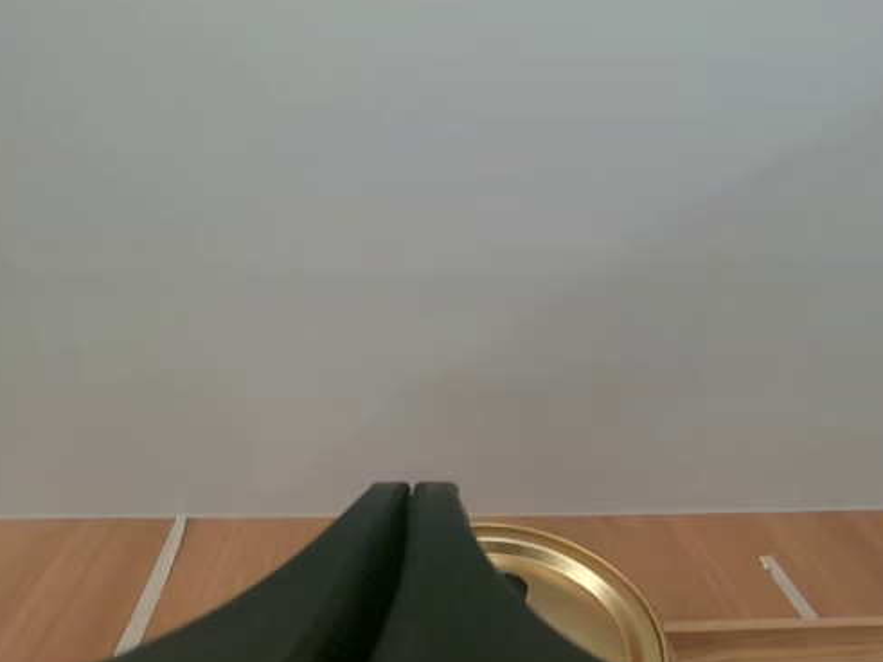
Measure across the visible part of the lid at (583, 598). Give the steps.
Physical size: about 13.2 cm
Opposite edges: (478, 524), (666, 656)
Size in the image = sqrt((666 - 478)^2 + (656 - 524)^2) = 230 px
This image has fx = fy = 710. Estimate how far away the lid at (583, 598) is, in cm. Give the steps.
Distance = focal length * physical size / size in the image = 710 * 13.2 / 230 = 40.7 cm
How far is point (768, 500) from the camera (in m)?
0.599
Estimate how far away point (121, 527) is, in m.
0.523
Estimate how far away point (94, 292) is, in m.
0.474
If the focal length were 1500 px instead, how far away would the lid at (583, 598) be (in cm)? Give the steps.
Distance = focal length * physical size / size in the image = 1500 * 13.2 / 230 = 86.1 cm
